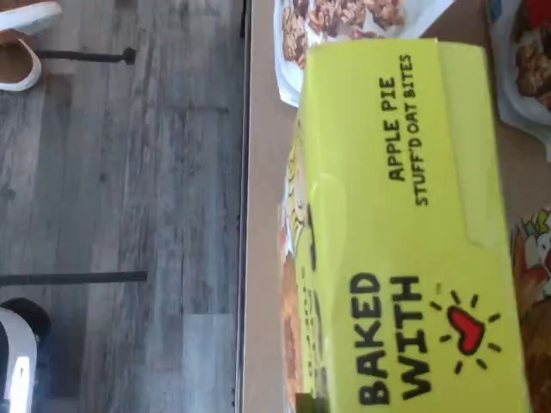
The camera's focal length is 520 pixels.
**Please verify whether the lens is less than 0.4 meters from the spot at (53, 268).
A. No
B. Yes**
A. No

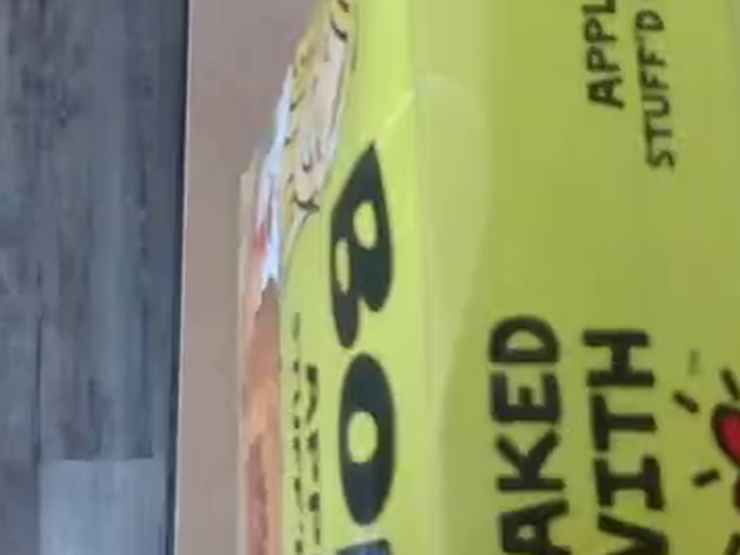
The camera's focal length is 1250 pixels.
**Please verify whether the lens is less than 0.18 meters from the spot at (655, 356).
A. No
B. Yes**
B. Yes

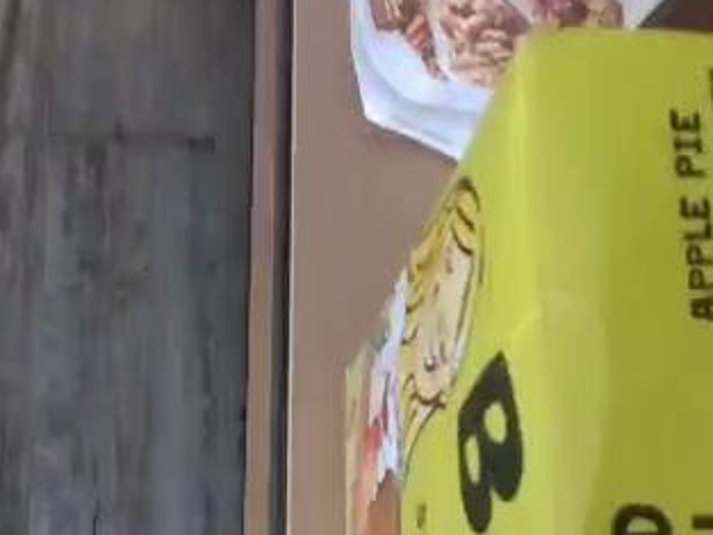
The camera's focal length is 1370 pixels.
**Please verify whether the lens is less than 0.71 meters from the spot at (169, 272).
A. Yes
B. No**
B. No

